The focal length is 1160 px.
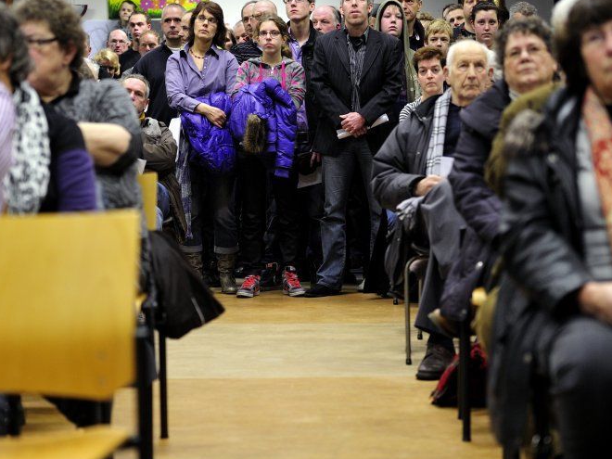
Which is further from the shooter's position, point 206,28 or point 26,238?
point 206,28

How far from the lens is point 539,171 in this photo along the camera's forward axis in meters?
2.48

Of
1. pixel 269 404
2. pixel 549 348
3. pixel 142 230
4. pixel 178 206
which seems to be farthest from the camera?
pixel 178 206

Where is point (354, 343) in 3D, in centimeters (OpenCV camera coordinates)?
(23, 54, 553)

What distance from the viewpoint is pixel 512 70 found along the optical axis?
12.4 feet

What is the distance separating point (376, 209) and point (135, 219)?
197 inches

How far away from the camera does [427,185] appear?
4.57 m

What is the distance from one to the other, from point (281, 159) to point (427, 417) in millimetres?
3329

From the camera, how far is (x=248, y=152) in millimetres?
7160

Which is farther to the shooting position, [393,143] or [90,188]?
[393,143]

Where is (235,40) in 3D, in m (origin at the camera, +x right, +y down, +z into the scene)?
(-0.59, -1.60, 9.78)

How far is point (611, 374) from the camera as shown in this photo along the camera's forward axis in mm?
2245

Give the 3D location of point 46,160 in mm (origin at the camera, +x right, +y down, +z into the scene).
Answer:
(-644, -170, 2849)

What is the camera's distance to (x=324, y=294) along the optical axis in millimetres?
7132

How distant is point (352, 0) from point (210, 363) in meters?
2.71

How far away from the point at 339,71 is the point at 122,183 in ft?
12.3

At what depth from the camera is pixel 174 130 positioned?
23.3 feet

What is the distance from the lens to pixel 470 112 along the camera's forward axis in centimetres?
368

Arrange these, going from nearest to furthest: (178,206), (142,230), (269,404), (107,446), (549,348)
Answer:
(107,446) < (549,348) < (142,230) < (269,404) < (178,206)

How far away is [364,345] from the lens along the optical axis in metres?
5.48

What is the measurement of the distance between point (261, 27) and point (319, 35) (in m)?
0.45

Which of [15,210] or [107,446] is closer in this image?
[107,446]

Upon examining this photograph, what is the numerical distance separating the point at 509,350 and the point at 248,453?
4.44 feet
